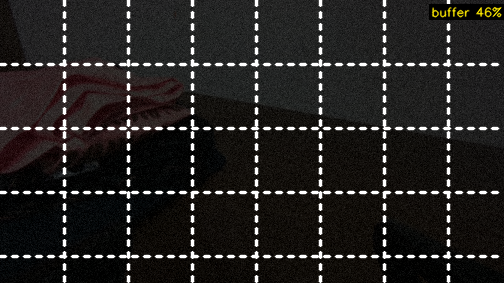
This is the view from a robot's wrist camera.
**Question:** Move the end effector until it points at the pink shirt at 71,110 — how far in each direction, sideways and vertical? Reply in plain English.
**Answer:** Roughly 14.4 centimeters to the left and 0.7 centimeters up.

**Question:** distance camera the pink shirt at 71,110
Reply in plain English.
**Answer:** Its depth is about 19.9 centimeters.

